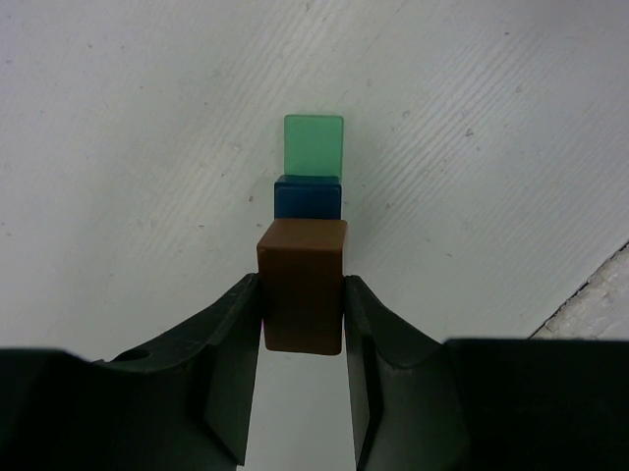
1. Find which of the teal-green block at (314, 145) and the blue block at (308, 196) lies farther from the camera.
teal-green block
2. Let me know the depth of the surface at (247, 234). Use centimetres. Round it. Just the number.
22
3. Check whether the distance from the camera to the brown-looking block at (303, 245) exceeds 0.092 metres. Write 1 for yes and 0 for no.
1
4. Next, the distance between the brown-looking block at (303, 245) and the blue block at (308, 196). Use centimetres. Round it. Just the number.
4
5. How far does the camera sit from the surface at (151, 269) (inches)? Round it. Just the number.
9
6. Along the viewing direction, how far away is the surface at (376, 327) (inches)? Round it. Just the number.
4
